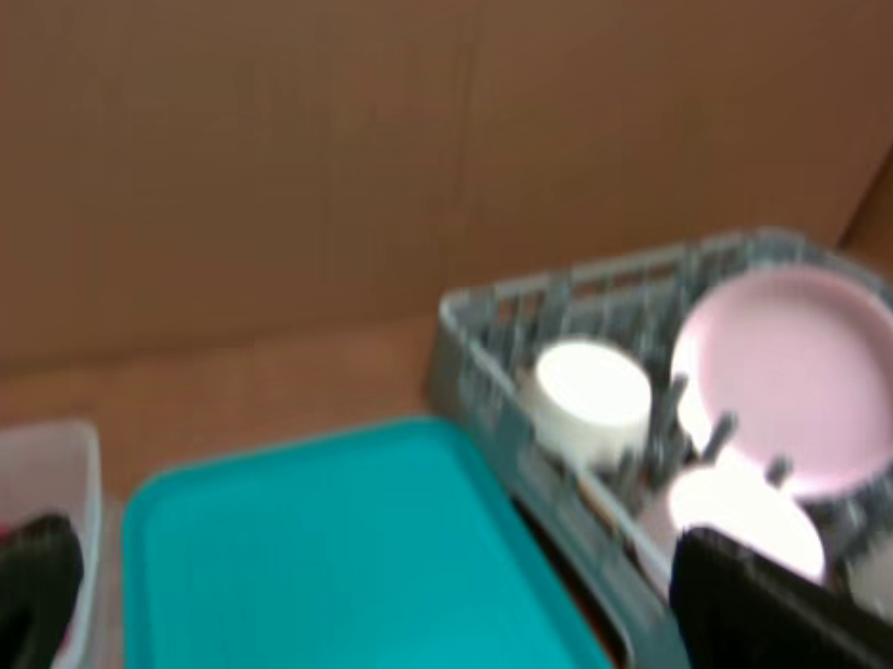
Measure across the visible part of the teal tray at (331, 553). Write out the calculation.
Physical span ≈ 31.4 cm
Opposite edges: (123, 543), (534, 543)
Apparent span = 534 - 123 = 411 px
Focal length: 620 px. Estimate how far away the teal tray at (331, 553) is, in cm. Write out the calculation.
Depth = focal length × physical span / apparent span = 620 × 31.4 / 411 = 47.4 cm
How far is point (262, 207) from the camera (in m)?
0.605
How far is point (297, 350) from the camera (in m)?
0.686
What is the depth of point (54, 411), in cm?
59.2
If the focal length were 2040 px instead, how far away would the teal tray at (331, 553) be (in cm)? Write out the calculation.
Depth = focal length × physical span / apparent span = 2040 × 31.4 / 411 = 155.9 cm
